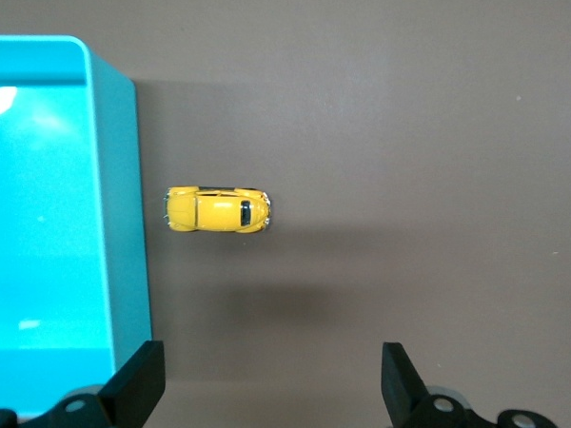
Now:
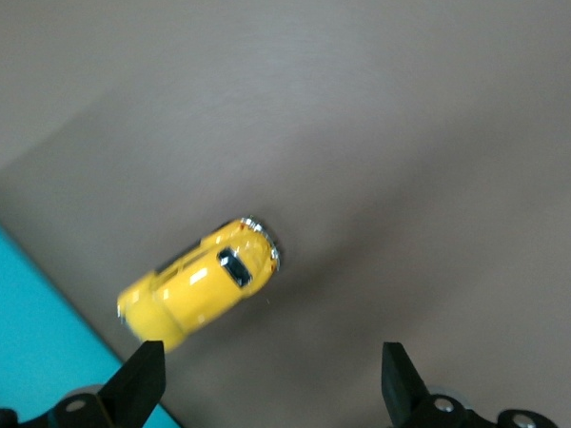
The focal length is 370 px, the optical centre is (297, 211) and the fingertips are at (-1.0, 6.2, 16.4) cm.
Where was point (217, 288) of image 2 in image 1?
[227, 217]
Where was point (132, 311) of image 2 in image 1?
[177, 197]
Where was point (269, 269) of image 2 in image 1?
[259, 227]
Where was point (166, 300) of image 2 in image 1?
[199, 204]
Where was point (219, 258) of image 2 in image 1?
[242, 203]
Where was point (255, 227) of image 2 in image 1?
[267, 201]
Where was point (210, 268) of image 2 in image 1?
[233, 205]
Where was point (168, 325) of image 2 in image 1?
[191, 217]
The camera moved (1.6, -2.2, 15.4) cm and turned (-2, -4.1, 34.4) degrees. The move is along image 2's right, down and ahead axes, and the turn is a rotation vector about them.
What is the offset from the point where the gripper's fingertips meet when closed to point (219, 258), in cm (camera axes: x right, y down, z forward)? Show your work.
Match in image 1: (242, 203)
Lens distortion: small
Without the rotation = (242, 203) rotated by (2, 4.1, -34.4) degrees = (269, 215)
Parallax in x = 269 − 219 = 50 px
Pixels from centre = 269 − 297 = -28 px
Depth = (focal length × move right − pixels from centre × move ahead) ÷ parallax = (370 × 1.6 − (-28) × 15.4) ÷ 50 = (592 − (-431.2)) ÷ 50 = 1023.2 ÷ 50 = 20.5 cm
Right of the camera = (x − centre x) × depth ÷ focal length = (219 − 297) × 20.5 ÷ 370 = -4.3 cm
Down from the camera = (y − centre y) × depth ÷ focal length = (258 − 211) × 20.5 ÷ 370 = 2.6 cm
From the fingertips = (right, down, depth) − fingertips = (-4.3, 2.6, 20.5) − (-1.0, 6.2, 16.4) = (-3.3, -3.6, 4.1) cm
Is that point where the fingertips would close? no
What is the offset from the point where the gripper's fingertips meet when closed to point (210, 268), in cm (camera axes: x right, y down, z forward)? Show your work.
Match in image 1: (233, 205)
Lens distortion: small
Without the rotation = (233, 205) rotated by (2, 4.1, -34.4) degrees = (262, 222)
Parallax in x = 262 − 210 = 52 px
Pixels from centre = 262 − 297 = -35 px
Depth = (focal length × move right − pixels from centre × move ahead) ÷ parallax = (370 × 1.6 − (-35) × 15.4) ÷ 52 = (592 − (-539)) ÷ 52 = 1131 ÷ 52 = 21.8 cm
Right of the camera = (x − centre x) × depth ÷ focal length = (210 − 297) × 21.8 ÷ 370 = -5.1 cm
Down from the camera = (y − centre y) × depth ÷ focal length = (268 − 211) × 21.8 ÷ 370 = 3.4 cm
From the fingertips = (right, down, depth) − fingertips = (-5.1, 3.4, 21.8) − (-1.0, 6.2, 16.4) = (-4.1, -2.8, 5.4) cm
Is that point where the fingertips would close? no
